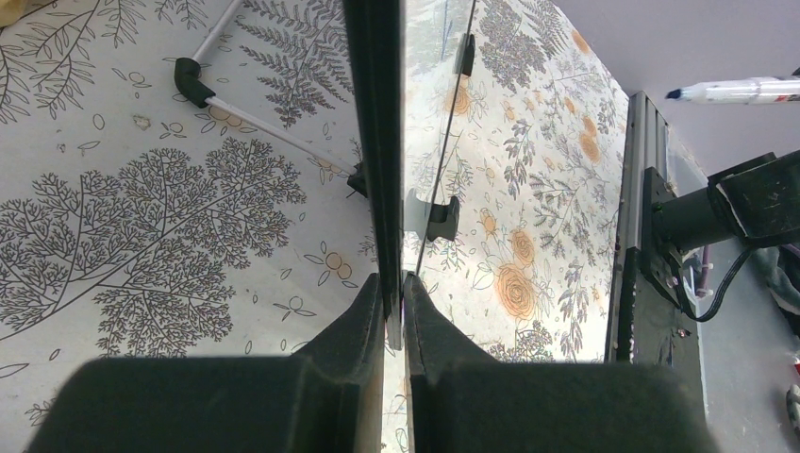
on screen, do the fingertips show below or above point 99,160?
below
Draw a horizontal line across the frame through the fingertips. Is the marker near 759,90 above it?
yes
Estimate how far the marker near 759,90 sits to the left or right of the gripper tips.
right by 134 millimetres
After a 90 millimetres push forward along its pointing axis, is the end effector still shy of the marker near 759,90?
no
